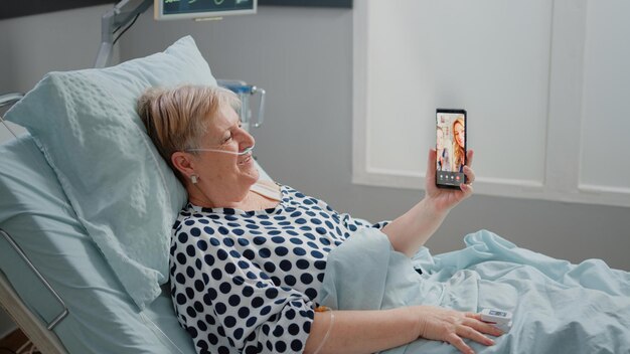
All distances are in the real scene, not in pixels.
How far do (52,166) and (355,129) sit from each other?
1.77m

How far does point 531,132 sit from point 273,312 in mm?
1845

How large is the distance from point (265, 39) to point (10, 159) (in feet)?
6.09

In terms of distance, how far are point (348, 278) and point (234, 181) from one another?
0.33 metres

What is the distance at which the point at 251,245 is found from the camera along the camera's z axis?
5.42 feet

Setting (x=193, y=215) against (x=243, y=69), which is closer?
(x=193, y=215)

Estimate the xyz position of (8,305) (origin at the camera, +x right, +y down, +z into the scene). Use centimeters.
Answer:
(-59, 25, 154)

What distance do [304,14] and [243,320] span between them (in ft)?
6.31

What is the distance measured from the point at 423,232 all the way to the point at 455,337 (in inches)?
13.5

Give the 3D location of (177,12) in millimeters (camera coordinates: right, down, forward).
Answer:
(-419, -501, 2443)

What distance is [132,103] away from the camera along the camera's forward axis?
1763 mm

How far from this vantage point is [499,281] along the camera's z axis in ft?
6.04

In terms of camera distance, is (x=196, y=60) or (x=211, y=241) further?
(x=196, y=60)

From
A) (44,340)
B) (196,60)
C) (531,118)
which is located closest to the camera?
(44,340)

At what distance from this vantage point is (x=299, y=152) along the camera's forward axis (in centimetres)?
336

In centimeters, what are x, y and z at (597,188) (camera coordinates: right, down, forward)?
(104, 4, 295)

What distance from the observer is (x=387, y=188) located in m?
3.27

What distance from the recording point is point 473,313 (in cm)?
166

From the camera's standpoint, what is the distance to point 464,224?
315cm

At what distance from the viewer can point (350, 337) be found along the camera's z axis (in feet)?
5.13

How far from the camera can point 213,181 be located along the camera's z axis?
175 cm

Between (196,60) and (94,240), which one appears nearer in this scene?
(94,240)

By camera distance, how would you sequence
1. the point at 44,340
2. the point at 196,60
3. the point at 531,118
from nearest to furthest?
the point at 44,340 → the point at 196,60 → the point at 531,118
